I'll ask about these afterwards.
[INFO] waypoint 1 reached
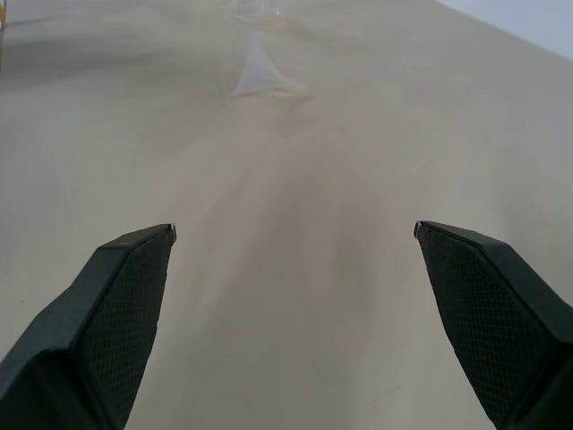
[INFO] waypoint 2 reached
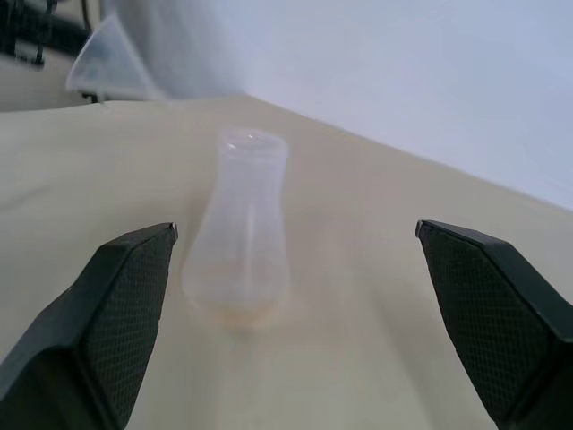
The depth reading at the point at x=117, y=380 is 6.5 centimeters.
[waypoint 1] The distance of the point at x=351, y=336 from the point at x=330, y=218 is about 6.8 centimeters.
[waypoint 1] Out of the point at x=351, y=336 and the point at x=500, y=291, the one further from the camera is the point at x=351, y=336.
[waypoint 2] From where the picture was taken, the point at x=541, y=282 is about 6.4 centimeters away.
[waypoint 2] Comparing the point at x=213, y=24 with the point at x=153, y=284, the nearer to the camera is the point at x=153, y=284.
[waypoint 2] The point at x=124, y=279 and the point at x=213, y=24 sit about 89.1 centimeters from each other.
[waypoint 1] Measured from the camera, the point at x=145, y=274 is 7.9 centimeters away.
